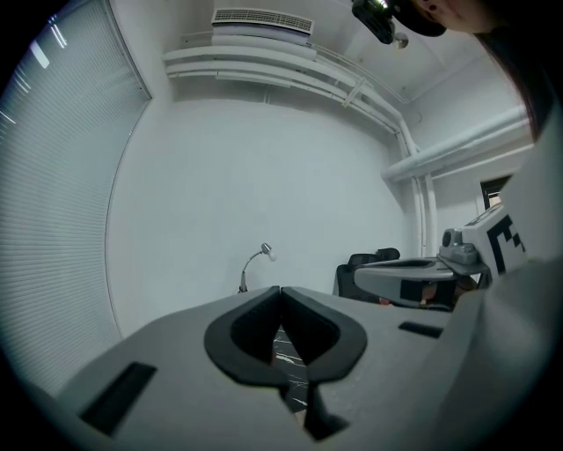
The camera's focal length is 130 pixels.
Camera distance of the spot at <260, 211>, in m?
1.136 m

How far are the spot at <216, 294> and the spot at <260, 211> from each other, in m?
0.803 m

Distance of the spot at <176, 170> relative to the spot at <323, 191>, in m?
1.433 m

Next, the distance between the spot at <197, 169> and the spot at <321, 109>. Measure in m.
1.794 m

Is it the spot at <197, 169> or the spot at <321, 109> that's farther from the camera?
The spot at <321, 109>

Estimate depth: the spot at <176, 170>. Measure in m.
0.973 m

